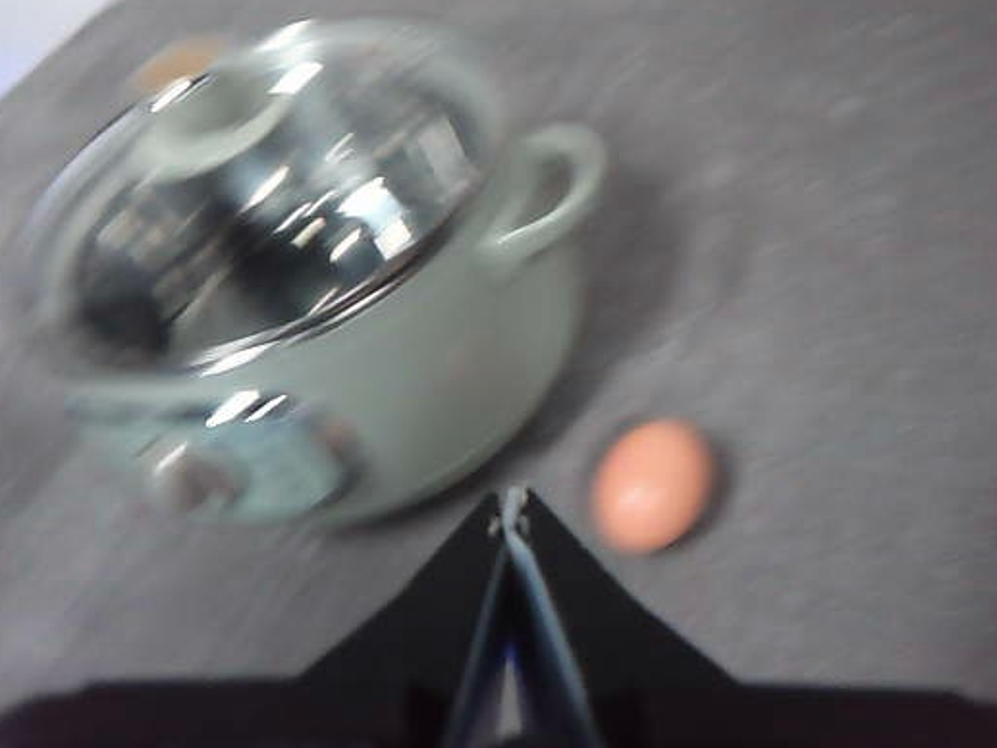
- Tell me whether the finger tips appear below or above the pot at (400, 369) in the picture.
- In the picture, the finger tips are below the pot at (400, 369).
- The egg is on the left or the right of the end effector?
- Right.
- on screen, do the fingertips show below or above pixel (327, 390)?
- In the image, the fingertips are below pixel (327, 390).
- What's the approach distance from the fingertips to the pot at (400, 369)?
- The pot: 8 inches.
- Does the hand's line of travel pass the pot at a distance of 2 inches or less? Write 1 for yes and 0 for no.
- 0
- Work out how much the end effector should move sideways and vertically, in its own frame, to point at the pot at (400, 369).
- It's 2 inches to the left and 2 inches down.
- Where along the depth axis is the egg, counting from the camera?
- About 14 inches from the camera.
